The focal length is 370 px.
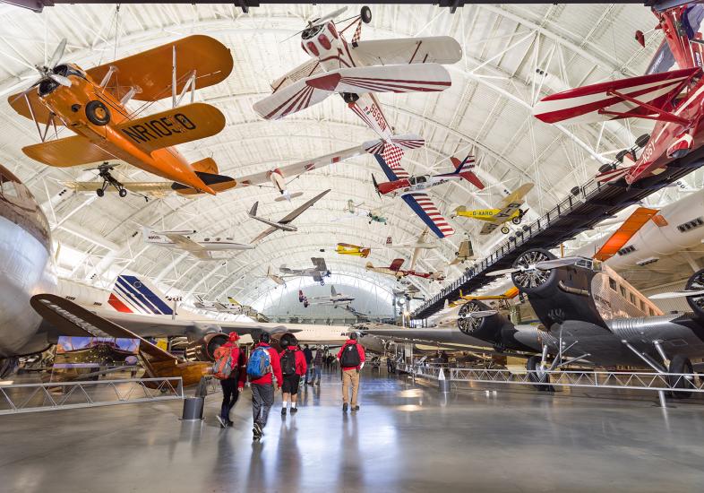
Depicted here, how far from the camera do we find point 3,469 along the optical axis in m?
3.85

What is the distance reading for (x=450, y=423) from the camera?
656 cm

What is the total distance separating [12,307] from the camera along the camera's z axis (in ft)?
23.2

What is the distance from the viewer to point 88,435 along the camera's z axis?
559cm

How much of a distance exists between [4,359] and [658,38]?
26.1 meters

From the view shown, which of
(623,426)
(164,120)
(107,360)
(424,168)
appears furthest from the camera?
(424,168)

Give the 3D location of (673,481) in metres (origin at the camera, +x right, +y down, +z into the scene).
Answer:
(3.09, 2.26, 3.51)

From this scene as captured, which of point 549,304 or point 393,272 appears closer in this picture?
point 549,304

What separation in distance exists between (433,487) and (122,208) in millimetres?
35976

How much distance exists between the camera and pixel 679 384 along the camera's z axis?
1090 cm

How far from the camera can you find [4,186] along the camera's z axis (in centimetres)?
670

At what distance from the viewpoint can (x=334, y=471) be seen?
12.7 ft

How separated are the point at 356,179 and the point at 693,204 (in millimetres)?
24659

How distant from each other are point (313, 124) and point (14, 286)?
74.8 ft

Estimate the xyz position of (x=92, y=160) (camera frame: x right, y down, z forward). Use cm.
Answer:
(-695, -229, 982)

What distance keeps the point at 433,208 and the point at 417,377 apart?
9.61m

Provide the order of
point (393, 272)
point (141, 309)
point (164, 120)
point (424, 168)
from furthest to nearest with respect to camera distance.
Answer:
1. point (393, 272)
2. point (424, 168)
3. point (141, 309)
4. point (164, 120)

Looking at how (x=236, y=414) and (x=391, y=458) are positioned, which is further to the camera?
(x=236, y=414)

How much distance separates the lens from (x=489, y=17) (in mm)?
18062

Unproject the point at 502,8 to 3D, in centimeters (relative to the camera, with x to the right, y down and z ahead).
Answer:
(698, -1107, 1705)

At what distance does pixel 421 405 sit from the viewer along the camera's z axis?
9039 mm

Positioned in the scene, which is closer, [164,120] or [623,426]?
[623,426]

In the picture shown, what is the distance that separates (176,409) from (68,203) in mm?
26790
